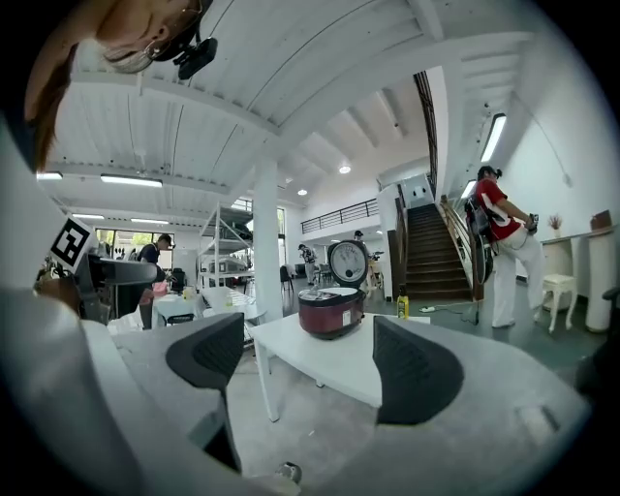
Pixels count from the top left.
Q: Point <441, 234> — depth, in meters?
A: Around 3.045 meters.
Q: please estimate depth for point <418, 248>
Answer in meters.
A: It's about 3.142 meters away.
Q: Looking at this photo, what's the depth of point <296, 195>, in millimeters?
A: About 8442 millimeters.
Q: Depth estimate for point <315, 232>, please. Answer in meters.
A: I'd estimate 8.345 meters.
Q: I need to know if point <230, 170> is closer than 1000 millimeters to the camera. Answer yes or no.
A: No
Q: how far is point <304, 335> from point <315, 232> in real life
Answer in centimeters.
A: It's about 781.7 centimeters.
